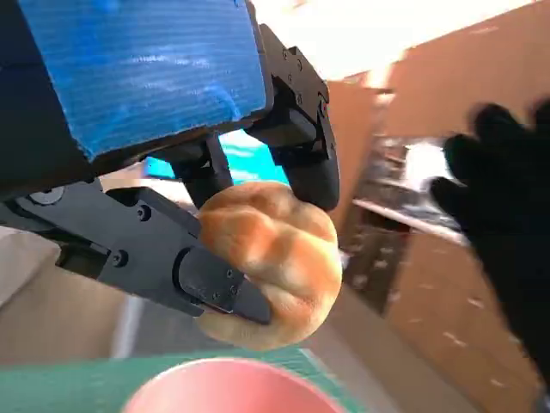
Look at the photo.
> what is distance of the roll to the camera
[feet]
0.5
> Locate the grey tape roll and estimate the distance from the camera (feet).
Grey tape roll not found.
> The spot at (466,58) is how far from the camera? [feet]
8.4
